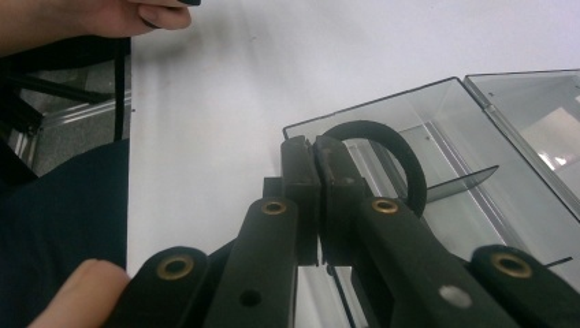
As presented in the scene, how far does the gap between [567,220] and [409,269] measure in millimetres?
201

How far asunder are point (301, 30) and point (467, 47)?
0.518 feet

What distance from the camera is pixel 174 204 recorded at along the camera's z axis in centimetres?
22.2

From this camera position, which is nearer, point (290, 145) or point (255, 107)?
point (290, 145)

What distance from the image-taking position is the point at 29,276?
264mm

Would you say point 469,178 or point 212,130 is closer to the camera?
point 469,178

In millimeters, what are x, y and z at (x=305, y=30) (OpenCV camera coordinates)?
(17, -138, 307)

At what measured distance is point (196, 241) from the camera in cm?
20.6

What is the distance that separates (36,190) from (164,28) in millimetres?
221

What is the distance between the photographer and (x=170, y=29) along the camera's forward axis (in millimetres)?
273

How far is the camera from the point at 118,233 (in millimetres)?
278

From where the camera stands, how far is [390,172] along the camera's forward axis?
21.3 cm

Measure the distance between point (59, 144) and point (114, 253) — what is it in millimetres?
1187

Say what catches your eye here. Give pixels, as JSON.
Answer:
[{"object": "black ring", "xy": [383, 153]}]

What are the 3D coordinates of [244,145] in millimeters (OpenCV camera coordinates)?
(-37, -15, 242)

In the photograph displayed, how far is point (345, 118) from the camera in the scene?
196mm

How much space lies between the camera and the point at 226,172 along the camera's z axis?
231mm

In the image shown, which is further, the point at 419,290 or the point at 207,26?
the point at 207,26
